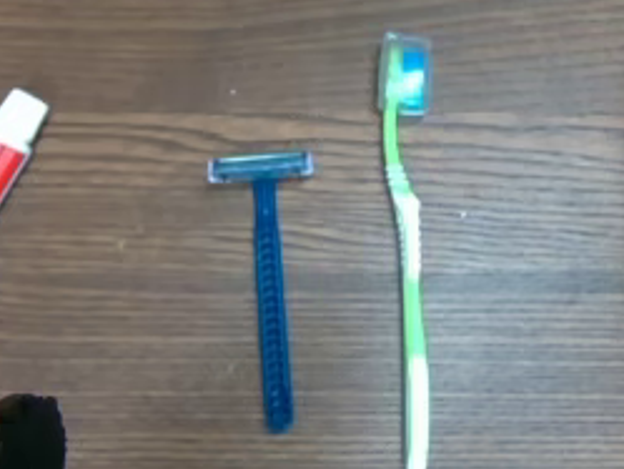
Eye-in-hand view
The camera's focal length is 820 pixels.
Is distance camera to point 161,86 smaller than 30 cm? No
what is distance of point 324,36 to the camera 37.4 cm
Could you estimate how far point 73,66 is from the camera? 37.8 cm
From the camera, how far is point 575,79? 36.5 cm
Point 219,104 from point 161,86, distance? 2.7 cm
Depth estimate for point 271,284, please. 35.2 cm
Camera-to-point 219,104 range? 37.1 cm
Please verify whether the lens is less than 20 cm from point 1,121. No
